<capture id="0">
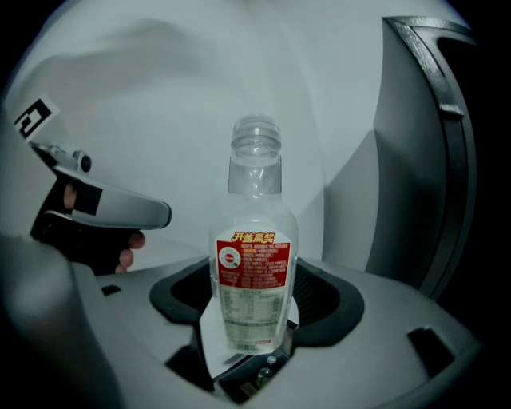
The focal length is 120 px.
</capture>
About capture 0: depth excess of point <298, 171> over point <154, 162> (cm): 21
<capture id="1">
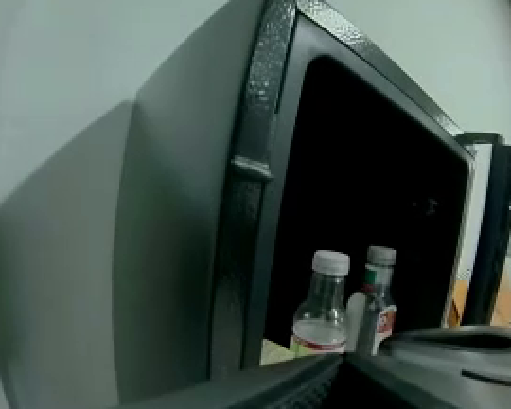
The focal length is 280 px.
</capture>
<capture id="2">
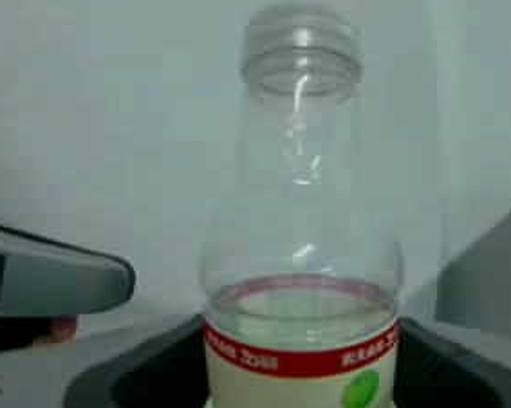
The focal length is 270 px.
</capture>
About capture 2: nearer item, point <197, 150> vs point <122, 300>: point <122, 300>
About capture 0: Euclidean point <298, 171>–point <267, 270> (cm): 39
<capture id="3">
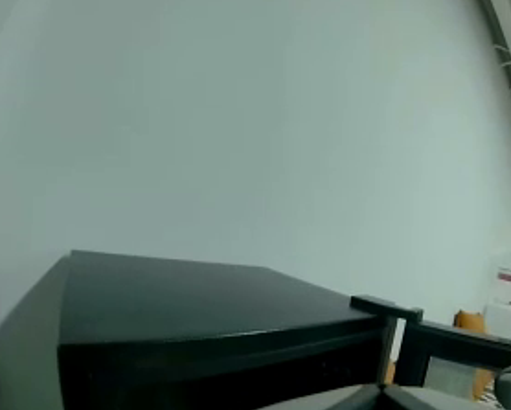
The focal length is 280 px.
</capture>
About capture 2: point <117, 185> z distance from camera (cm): 27
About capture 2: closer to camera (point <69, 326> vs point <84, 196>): point <69, 326>
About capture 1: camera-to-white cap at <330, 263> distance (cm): 29
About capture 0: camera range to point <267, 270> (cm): 6
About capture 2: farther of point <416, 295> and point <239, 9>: point <416, 295>
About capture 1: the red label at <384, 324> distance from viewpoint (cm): 34
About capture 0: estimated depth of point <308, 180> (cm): 38
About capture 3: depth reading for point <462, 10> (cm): 105
